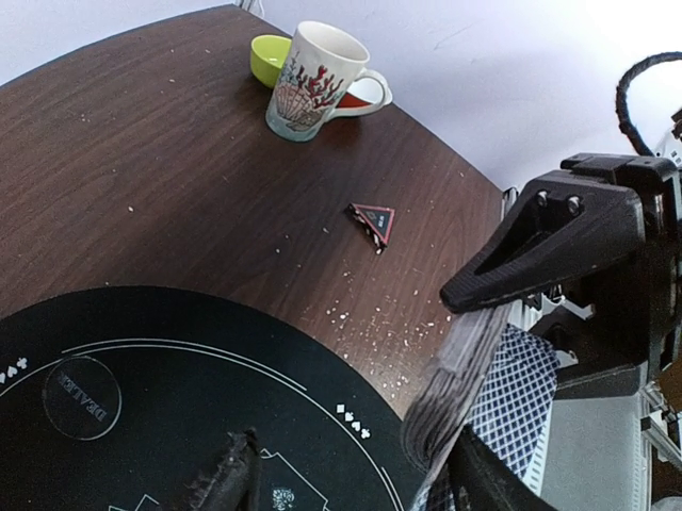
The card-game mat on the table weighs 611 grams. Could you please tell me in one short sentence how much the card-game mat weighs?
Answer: The card-game mat weighs 611 grams.
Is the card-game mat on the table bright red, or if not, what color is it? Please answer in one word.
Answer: Black
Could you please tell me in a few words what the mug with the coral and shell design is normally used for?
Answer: Holding drinks
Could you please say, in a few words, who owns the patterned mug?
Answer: Can't tell from the photo
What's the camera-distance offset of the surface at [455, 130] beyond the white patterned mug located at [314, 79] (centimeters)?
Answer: 31.6 centimetres
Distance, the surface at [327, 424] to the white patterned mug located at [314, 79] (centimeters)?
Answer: 35.1 centimetres
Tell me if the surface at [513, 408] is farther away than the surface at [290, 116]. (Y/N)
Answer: N
